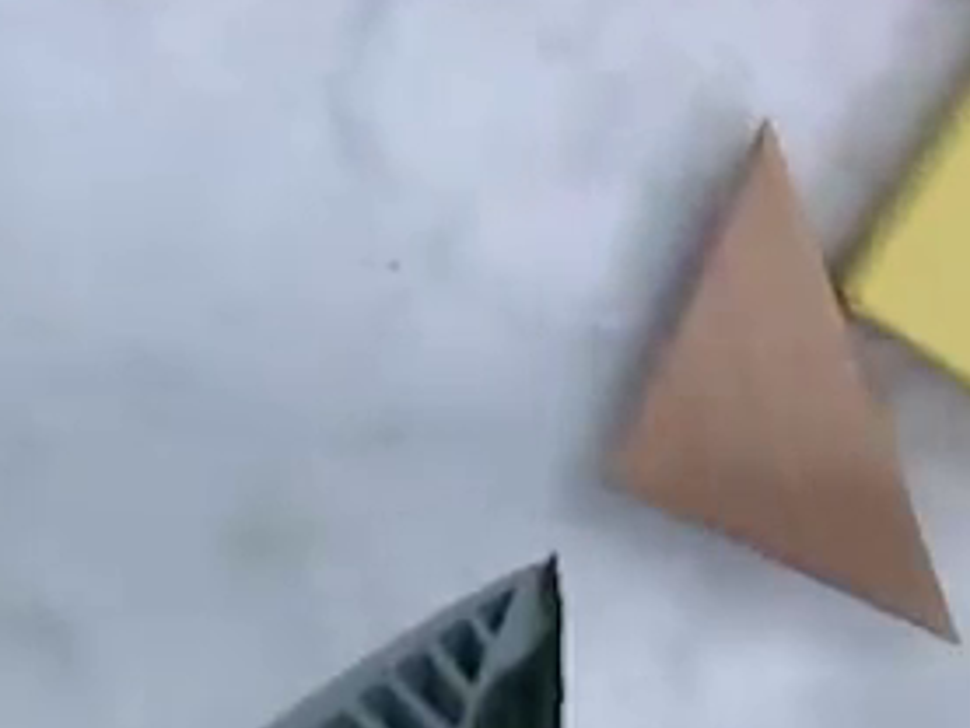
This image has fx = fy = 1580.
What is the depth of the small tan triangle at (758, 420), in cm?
14.1
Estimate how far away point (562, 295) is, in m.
0.142
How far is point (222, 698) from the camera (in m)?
0.147
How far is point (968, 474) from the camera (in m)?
0.145
